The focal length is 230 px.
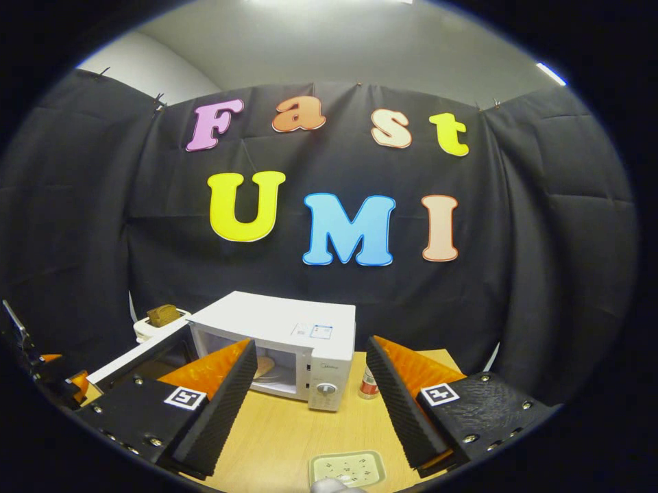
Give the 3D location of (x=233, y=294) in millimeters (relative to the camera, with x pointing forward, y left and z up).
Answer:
(649, 308, -176)

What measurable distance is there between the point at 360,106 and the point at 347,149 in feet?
0.905

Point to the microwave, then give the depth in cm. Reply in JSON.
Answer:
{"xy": [294, 329], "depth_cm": 46.6}

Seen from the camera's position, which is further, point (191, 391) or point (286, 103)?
point (286, 103)

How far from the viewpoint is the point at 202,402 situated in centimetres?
5.4

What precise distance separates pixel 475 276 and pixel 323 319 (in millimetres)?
694

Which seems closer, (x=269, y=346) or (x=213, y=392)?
(x=213, y=392)

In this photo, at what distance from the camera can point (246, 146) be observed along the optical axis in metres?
0.769

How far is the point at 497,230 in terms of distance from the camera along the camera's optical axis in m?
0.741

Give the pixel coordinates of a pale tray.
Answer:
[347,469]

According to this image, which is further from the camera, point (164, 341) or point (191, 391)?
point (164, 341)

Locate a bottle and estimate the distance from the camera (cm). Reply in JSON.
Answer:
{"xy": [369, 385], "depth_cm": 45.1}

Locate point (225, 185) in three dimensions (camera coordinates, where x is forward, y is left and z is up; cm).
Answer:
(77.0, 40.5, 28.0)

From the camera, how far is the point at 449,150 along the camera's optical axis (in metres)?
0.776

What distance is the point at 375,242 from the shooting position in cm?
80.2

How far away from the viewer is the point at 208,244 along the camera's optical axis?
789 mm

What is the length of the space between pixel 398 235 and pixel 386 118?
22.64 inches

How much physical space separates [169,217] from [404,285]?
1.037 metres

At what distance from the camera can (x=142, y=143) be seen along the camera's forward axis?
2.402 feet

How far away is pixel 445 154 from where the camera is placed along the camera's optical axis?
0.776 m
